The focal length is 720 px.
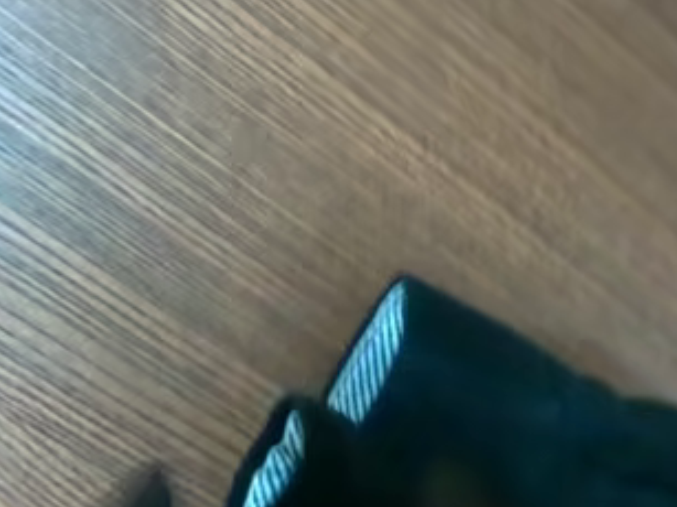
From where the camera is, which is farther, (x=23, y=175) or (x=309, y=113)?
(x=309, y=113)

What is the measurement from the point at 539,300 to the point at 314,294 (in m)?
0.060

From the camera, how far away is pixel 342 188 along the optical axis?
0.567ft

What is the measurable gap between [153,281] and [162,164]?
2.6 centimetres

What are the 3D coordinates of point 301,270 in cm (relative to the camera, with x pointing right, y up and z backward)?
(-0.9, -0.4, -16.8)

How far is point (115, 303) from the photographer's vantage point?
154 millimetres

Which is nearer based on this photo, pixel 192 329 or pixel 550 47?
pixel 192 329

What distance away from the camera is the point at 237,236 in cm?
16.4

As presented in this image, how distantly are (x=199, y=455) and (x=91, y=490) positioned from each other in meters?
0.024

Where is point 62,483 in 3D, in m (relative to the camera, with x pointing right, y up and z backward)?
(-0.058, -0.048, -0.148)

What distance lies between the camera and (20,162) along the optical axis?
0.151 m

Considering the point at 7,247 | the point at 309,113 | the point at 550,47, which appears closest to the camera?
the point at 7,247

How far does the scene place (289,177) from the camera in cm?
16.9

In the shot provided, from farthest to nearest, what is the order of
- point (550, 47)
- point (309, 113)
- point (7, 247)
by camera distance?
point (550, 47)
point (309, 113)
point (7, 247)

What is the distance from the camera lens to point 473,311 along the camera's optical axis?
0.582 ft

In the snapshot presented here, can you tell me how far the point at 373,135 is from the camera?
0.176 metres

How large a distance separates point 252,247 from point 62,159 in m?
0.046

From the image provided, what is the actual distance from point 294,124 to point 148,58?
37mm

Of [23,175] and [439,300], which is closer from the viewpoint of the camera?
[23,175]

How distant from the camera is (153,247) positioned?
15.8 cm

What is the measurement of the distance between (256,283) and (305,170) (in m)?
0.029

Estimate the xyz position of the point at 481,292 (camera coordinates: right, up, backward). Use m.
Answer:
(0.036, -0.010, -0.182)

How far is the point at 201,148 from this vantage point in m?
0.163
